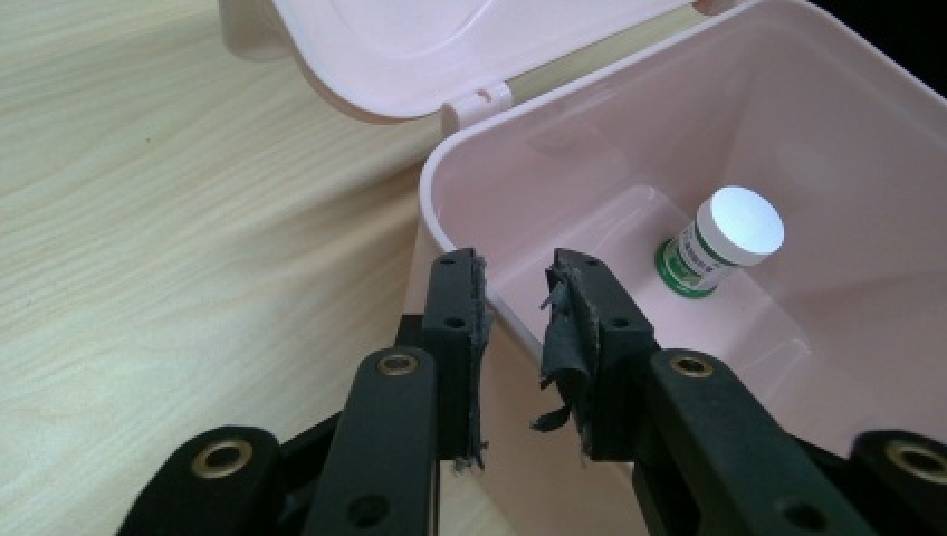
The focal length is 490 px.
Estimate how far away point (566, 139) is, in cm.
17.9
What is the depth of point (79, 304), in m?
0.206
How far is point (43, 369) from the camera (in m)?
0.192
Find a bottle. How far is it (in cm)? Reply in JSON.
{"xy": [735, 235], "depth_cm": 23.1}
